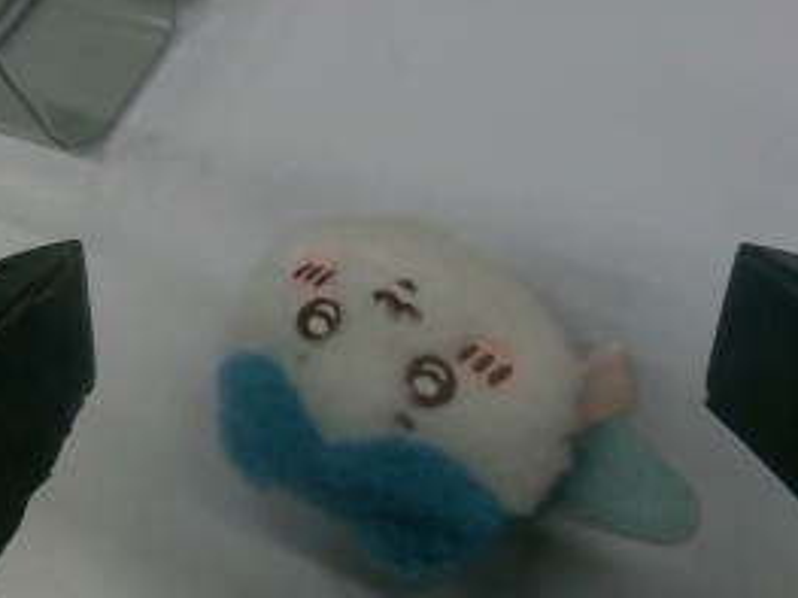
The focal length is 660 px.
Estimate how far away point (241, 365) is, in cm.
11.5
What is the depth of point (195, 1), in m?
0.20
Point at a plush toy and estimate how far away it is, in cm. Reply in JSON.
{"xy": [417, 408], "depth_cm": 10.4}
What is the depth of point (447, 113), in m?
0.17
